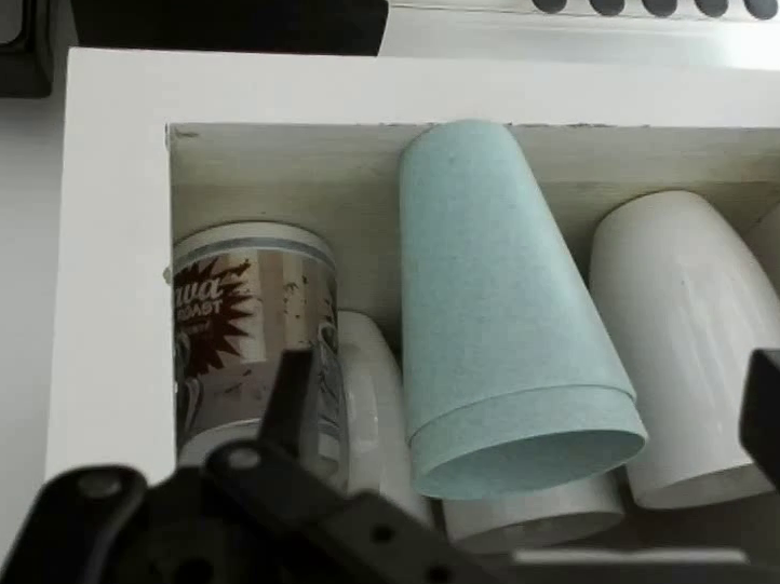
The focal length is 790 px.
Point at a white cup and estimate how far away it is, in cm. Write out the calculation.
Location: (683, 293)
Edges: (669, 192), (731, 499)
Size in pixels = sqrt((731 - 669)^2 + (499 - 192)^2) = 313 px
Real size ≈ 15.7 cm
Depth = focal length * real size / size in pixels = 790 * 15.7 / 313 = 39.6 cm
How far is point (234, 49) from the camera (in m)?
0.542
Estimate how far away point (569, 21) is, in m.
0.853
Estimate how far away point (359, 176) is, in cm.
36.5
